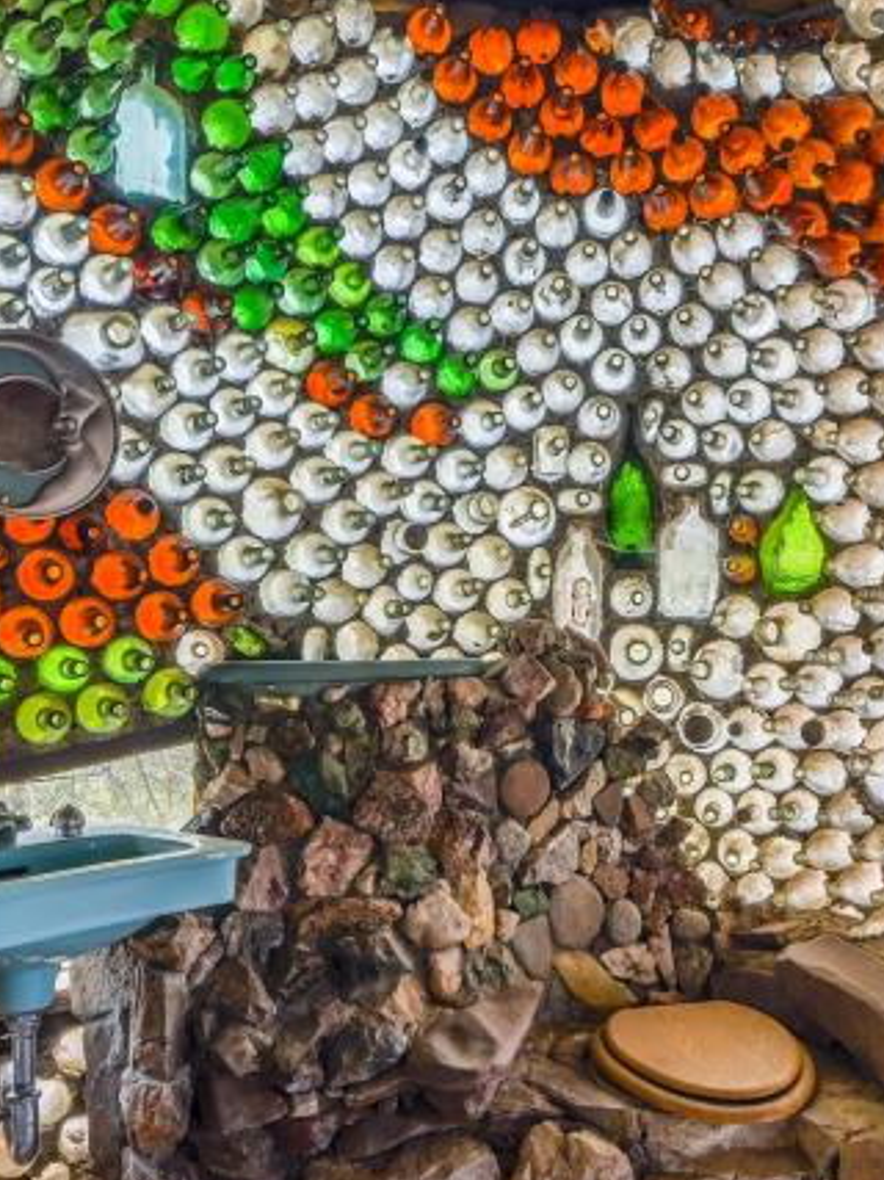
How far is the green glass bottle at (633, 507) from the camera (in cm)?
267.4
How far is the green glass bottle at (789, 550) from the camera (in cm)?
262.9
